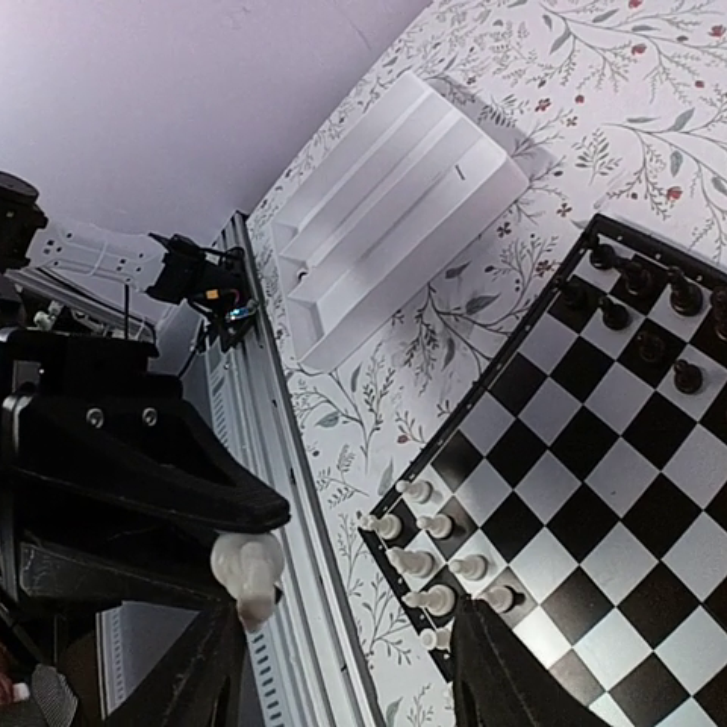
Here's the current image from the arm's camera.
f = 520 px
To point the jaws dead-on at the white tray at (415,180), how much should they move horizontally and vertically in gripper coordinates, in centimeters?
8 centimeters right, 4 centimeters up
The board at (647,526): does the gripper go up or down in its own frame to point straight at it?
down
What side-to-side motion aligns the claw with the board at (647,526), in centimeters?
15 centimeters right
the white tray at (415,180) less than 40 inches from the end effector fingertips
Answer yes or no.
yes
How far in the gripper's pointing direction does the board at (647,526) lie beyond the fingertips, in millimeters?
98 millimeters
